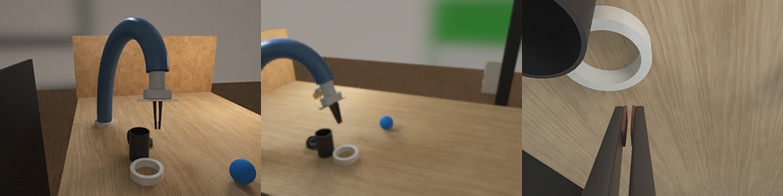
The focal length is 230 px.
Give me the direct distance from the spot at (724,128) to the mug near (537,20). (in cm) 34.0
I'd like to know the distance between the spot at (648,98) and the spot at (659,158). (in cm) 20.6
How far into the scene is the spot at (589,111), counting from the camera, in cm? 34.8
What's the 3D distance the spot at (547,96) to the spot at (589,111), in cm? 6.3
Of the two, the mug near (537,20) and the spot at (749,71), which is closest to the camera? mug near (537,20)
Give me the direct distance from the spot at (699,152) to the spot at (749,71). (in cm) 23.6
Which is the more distant of the spot at (659,158) and the spot at (547,96)? spot at (659,158)
